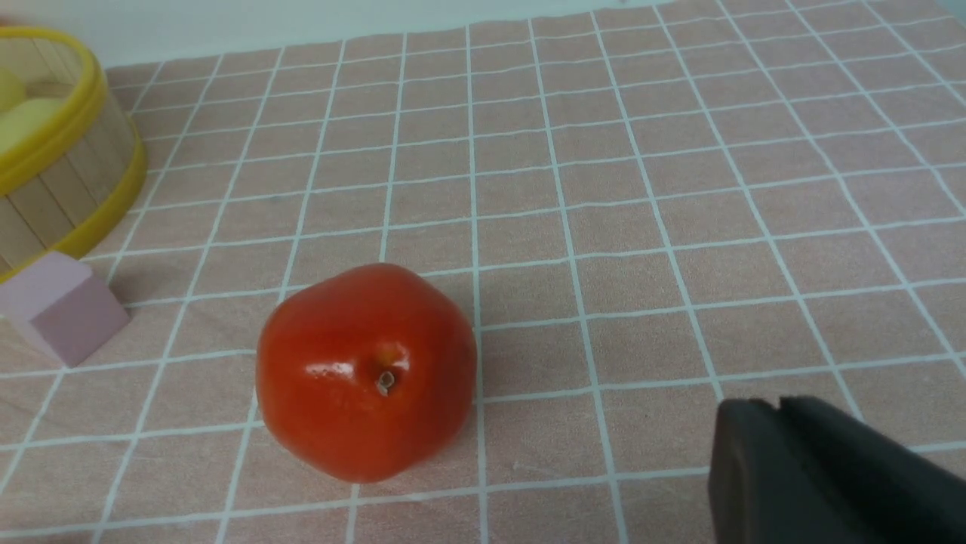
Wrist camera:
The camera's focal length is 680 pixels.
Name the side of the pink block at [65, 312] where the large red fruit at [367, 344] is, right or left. Right.
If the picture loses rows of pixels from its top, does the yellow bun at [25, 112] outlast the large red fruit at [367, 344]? No.
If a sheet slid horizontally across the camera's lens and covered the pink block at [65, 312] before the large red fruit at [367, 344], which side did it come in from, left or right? Left.
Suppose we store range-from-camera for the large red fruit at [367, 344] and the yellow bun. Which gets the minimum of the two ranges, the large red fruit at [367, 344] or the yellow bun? The large red fruit.
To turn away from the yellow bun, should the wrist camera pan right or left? Right.
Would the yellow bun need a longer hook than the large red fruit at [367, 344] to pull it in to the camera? Yes.
